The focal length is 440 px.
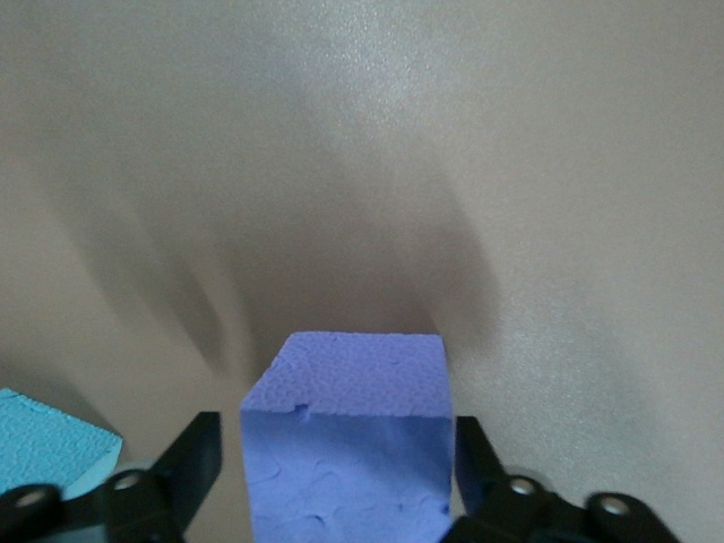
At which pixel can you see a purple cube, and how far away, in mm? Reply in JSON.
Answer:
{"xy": [350, 454], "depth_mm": 120}

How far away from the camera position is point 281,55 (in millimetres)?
154

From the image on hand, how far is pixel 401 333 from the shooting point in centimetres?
17.1

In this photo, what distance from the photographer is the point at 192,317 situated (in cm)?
18.0

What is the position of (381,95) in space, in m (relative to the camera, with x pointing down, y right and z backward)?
(-0.064, 0.006, -0.154)

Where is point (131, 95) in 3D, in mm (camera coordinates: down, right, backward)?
(-68, -88, -163)

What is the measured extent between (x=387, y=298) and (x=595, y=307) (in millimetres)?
77

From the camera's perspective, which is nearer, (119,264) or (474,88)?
(474,88)

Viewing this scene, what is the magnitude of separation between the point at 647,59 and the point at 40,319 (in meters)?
0.255

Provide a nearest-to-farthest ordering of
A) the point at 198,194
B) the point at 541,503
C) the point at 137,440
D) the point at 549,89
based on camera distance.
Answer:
the point at 541,503
the point at 549,89
the point at 198,194
the point at 137,440

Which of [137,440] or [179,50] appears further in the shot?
[137,440]

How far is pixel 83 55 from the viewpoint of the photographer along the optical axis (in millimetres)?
162

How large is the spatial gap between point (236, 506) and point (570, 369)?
15.7cm

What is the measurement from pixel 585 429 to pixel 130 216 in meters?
0.200

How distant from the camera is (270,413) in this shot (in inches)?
4.68

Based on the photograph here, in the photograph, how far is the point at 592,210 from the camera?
15.4cm

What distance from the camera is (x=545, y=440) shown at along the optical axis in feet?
0.575

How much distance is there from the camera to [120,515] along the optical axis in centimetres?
9.1
